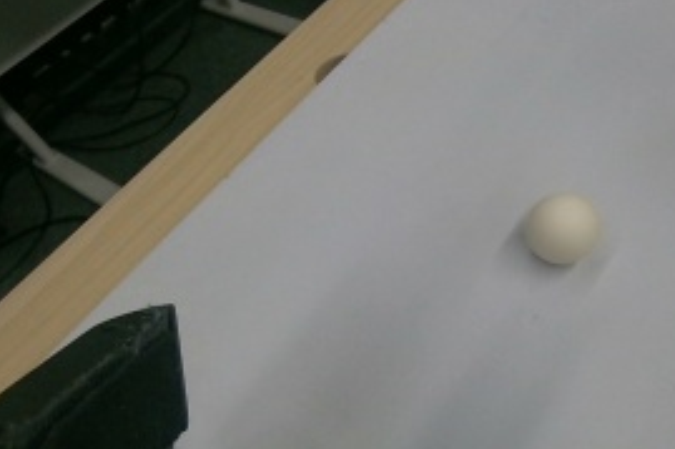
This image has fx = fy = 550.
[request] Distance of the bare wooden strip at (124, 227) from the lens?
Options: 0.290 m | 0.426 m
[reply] 0.426 m
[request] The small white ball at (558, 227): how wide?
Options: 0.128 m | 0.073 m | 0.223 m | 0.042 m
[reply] 0.042 m
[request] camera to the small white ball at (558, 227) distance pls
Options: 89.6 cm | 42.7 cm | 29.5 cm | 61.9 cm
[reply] 29.5 cm
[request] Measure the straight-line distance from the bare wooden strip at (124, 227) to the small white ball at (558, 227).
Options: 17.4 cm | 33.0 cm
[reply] 33.0 cm
